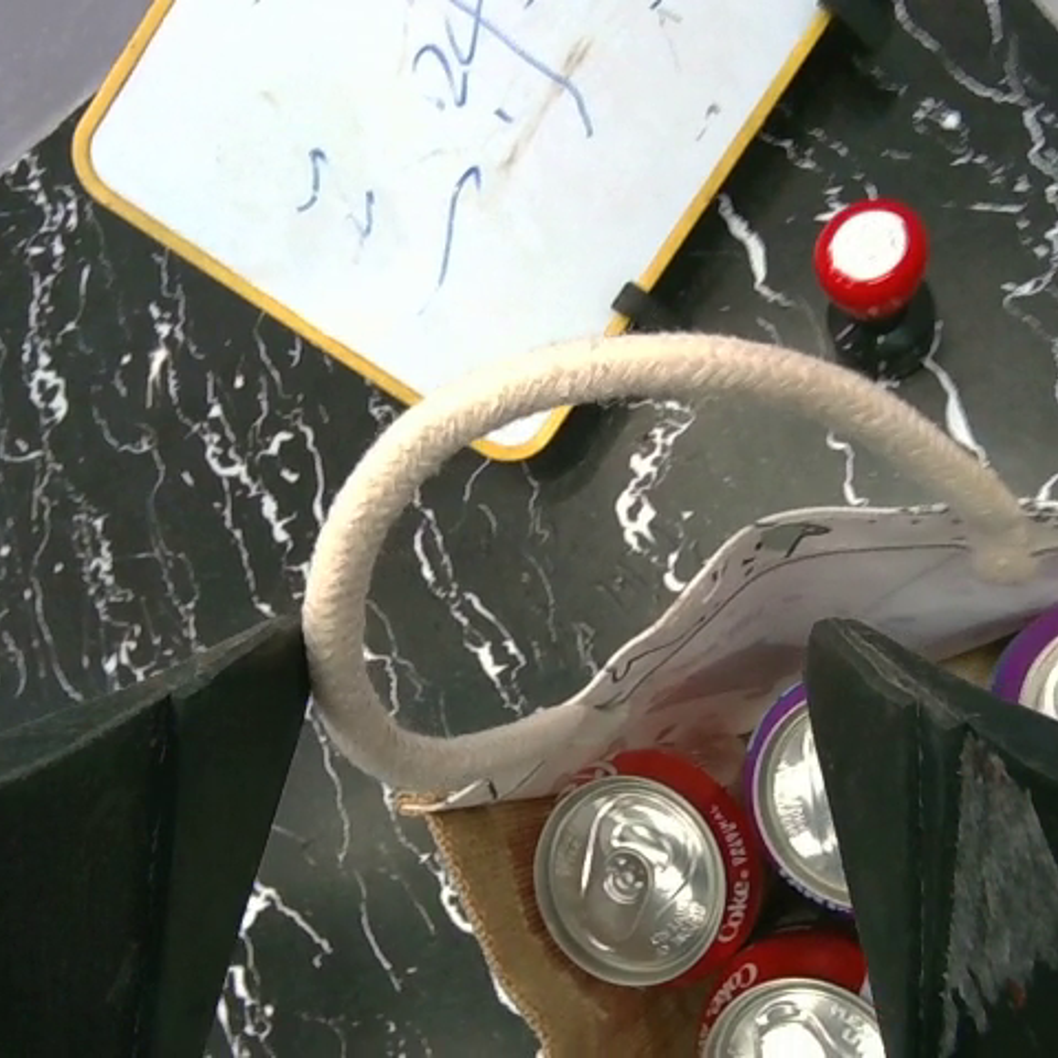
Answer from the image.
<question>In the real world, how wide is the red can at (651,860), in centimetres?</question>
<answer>6.1 centimetres.</answer>
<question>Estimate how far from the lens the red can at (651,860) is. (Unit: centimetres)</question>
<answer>22.8 centimetres.</answer>
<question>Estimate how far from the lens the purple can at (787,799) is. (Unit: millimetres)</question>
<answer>222 millimetres.</answer>
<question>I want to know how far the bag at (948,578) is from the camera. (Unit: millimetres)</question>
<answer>223 millimetres.</answer>
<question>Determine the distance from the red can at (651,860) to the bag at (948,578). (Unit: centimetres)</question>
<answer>10.7 centimetres.</answer>
